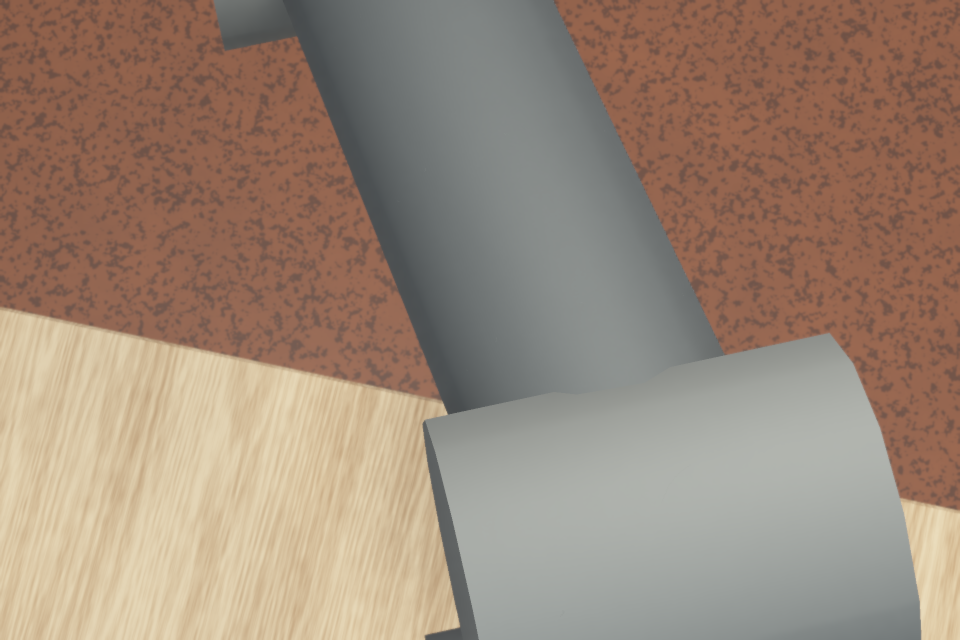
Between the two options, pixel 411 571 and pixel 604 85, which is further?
pixel 604 85

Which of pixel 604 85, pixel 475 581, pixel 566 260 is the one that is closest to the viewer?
pixel 475 581

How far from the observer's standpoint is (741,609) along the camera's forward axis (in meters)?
0.546

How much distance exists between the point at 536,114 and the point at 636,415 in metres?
0.097

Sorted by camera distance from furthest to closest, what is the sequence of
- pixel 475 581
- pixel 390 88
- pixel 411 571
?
pixel 411 571 → pixel 390 88 → pixel 475 581

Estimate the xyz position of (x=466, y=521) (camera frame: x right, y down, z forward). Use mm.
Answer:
(-3, 43, 546)

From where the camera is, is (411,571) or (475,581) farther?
(411,571)

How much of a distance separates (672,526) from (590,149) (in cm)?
11.5

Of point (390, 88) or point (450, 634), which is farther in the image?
point (450, 634)

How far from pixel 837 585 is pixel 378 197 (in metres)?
0.162

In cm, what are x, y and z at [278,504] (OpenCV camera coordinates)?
(-8.8, 8.1, 112.1)

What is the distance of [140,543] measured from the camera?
1116 millimetres

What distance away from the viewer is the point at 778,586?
1.792 ft

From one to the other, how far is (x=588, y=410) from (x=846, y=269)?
4.434ft

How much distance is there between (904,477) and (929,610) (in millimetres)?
745

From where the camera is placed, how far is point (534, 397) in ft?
1.898

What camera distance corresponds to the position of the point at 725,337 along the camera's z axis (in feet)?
6.158

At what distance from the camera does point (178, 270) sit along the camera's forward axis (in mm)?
1892

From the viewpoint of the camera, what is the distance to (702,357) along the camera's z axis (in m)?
0.590

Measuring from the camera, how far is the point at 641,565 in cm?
54.3

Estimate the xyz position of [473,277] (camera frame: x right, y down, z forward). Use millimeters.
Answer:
(-2, -10, 603)

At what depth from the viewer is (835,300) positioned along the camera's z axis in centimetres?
188.6

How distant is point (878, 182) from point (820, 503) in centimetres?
139.4
